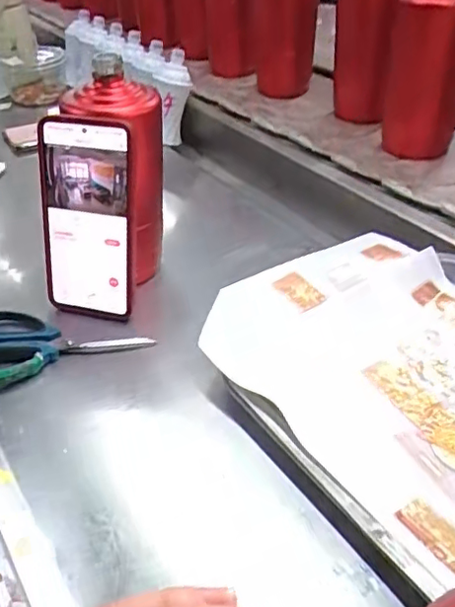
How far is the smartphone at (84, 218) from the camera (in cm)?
50.1
